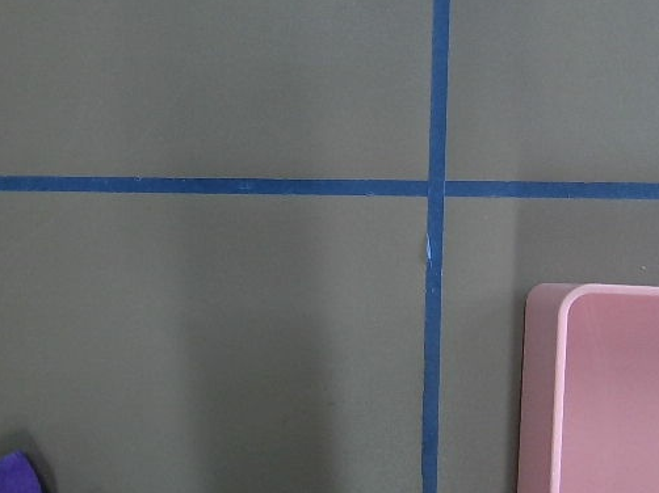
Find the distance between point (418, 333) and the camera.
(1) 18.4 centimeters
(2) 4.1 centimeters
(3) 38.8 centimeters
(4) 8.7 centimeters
3
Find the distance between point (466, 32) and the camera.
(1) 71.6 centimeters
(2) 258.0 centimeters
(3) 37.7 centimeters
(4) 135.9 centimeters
3
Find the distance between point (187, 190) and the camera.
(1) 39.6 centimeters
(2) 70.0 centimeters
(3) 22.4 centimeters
1
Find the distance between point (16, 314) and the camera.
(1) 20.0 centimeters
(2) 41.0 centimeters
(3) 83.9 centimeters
2
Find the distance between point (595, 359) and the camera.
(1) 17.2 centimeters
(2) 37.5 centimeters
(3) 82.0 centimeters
2
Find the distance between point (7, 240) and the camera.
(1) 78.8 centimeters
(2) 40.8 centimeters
2
